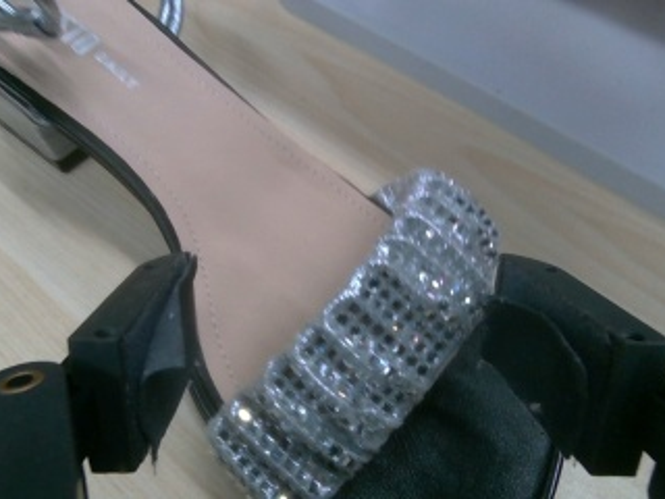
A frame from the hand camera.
I'm trying to figure out if the point at (512, 456) or the point at (520, 32) is closer to the camera. Which?
A. the point at (512, 456) B. the point at (520, 32)

A. the point at (512, 456)

Determine whether the point at (524, 271) is located at a distance greater than 2 inches from the camera.
A. No B. Yes

B. Yes

I want to know how far the point at (36, 385) is from the camera.
A. 1.6 inches B. 2.3 inches

B. 2.3 inches

Estimate how far from the lens the point at (48, 136) is.
A. 6.0 inches B. 21.3 inches C. 3.2 inches D. 11.3 inches

A. 6.0 inches

How far does the point at (441, 161) lie from the point of view of this shot?
A. 4.3 inches B. 7.0 inches C. 11.4 inches

B. 7.0 inches

What's the distance between the point at (524, 271) and the point at (512, 456)?
A. 2.2 inches B. 9.3 inches C. 3.5 inches D. 5.7 inches

A. 2.2 inches

